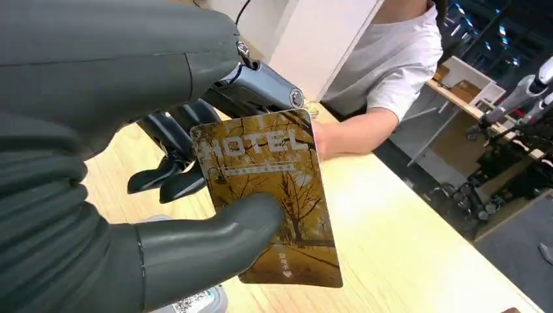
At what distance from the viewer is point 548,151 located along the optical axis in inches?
61.18

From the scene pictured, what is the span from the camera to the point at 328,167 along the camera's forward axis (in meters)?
0.460
